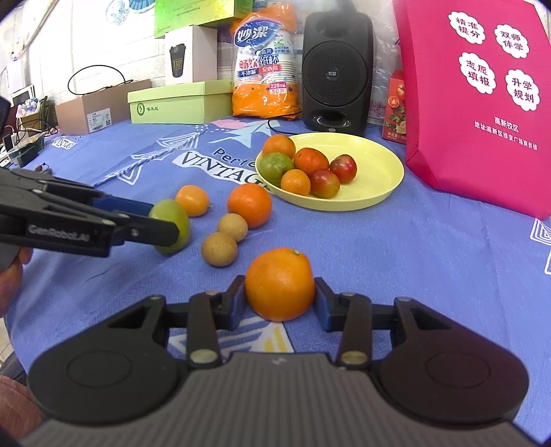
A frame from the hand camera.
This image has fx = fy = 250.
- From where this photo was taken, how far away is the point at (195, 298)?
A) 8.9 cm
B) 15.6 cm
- A
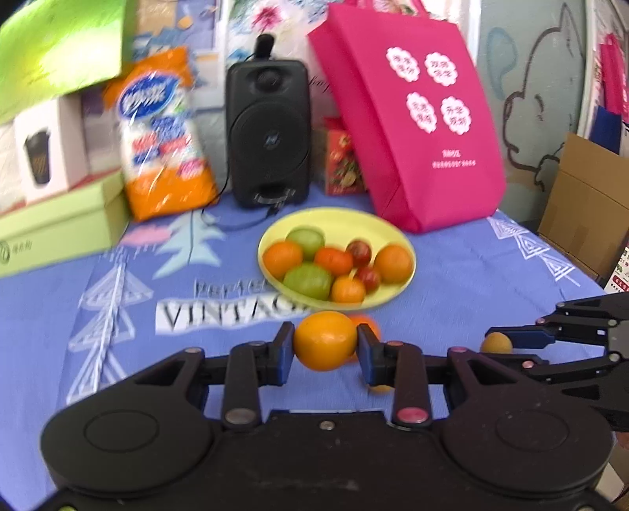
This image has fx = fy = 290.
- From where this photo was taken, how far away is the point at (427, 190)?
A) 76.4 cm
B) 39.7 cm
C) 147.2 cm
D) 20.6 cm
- B
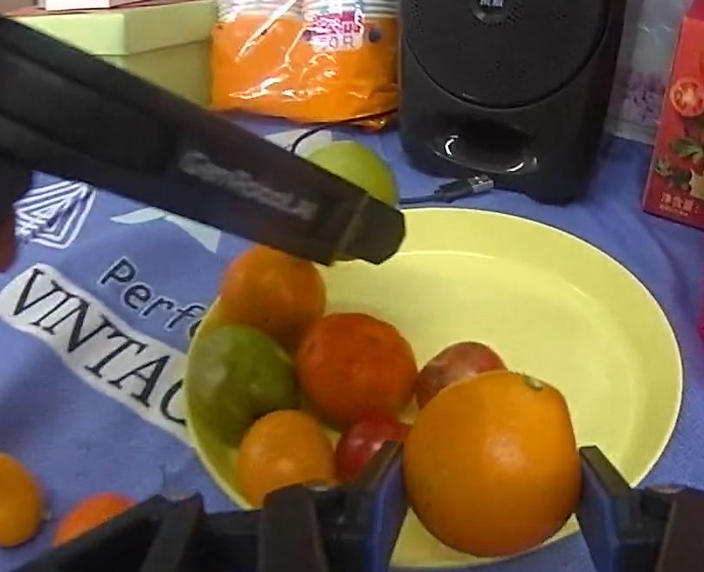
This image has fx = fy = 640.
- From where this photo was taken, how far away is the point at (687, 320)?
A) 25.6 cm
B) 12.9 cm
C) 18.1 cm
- A
